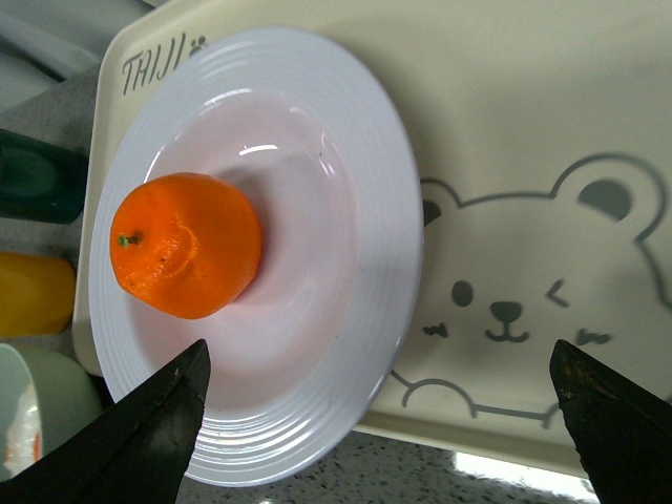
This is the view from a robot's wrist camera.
If the camera had to face away from the orange at pixel <185, 233>, which way would it rotate, left or right? -> Right
If this photo were rotated 180 degrees, would the yellow cup end up right of centre? -> Yes
If a gripper meant to grasp the leftmost of the orange at pixel <185, 233> or the yellow cup in the image slipped onto the other one, which did it end up grasping? -> The orange
